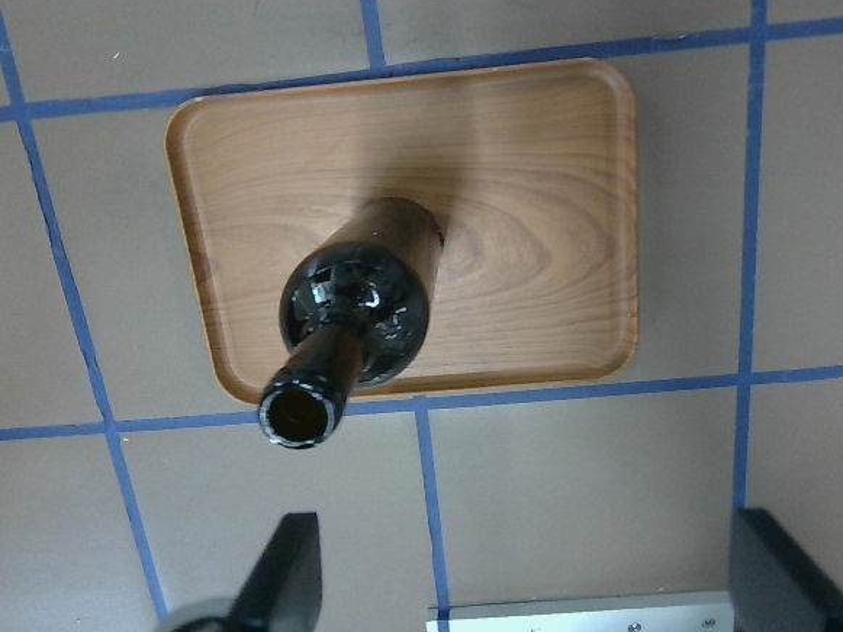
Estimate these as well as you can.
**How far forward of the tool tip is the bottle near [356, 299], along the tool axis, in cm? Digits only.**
14.6

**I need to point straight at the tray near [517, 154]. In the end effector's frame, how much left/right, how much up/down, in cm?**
right: 1.8, then up: 11.2

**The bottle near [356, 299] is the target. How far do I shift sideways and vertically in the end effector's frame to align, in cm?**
left: 6.4, then up: 3.6

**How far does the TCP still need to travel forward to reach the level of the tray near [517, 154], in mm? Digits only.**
305

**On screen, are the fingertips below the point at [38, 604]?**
no

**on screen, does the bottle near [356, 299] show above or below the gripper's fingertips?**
above

